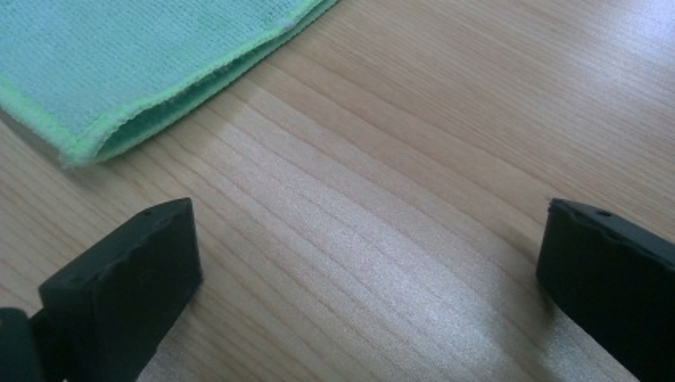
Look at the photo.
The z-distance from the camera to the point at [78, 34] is 0.130 metres.
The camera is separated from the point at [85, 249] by 0.100 metres.
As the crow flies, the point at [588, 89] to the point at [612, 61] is 0.020 metres.
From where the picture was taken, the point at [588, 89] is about 0.126 metres away.
